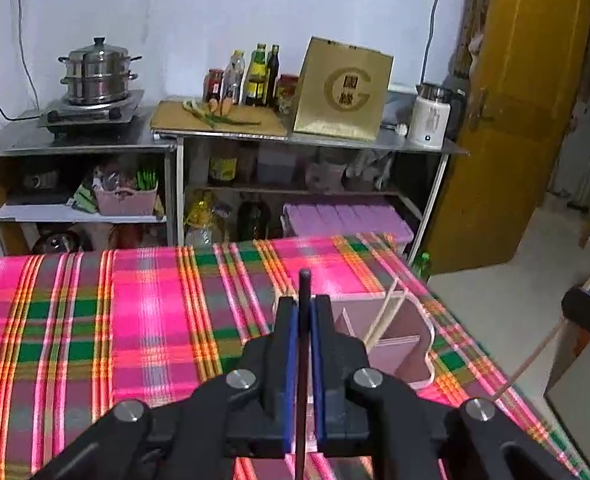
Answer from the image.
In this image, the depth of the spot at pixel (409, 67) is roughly 154.6 centimetres.
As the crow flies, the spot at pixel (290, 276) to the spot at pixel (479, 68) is 125.6 centimetres.
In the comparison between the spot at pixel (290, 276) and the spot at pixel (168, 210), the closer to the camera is the spot at pixel (290, 276).
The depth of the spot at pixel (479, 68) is 123.2 centimetres.
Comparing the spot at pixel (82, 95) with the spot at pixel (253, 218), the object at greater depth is the spot at pixel (253, 218).
